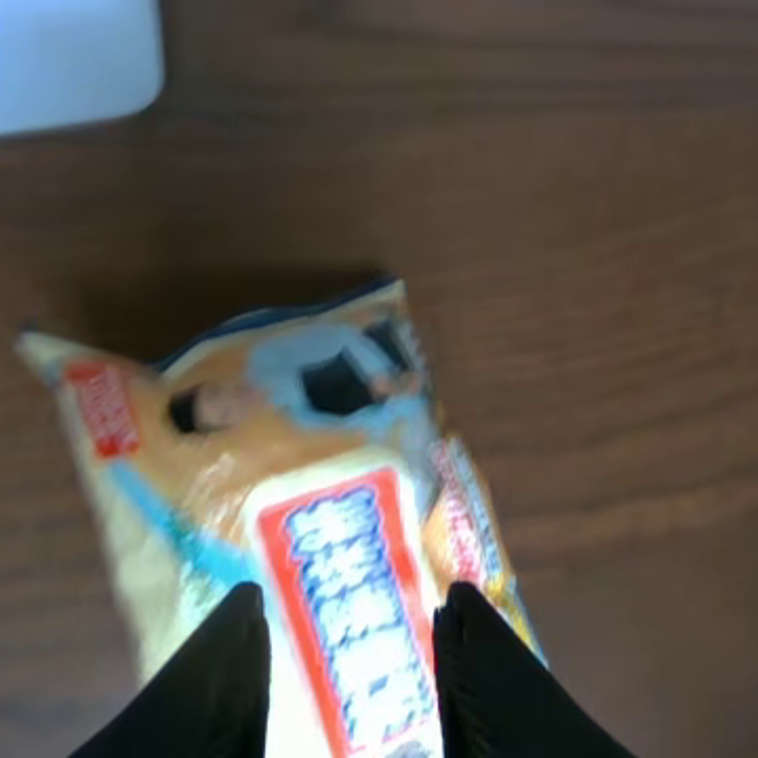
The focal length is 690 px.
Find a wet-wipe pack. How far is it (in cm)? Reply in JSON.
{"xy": [278, 472], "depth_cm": 19.3}
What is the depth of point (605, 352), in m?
0.285
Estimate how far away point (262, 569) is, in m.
0.189
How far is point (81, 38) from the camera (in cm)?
20.6
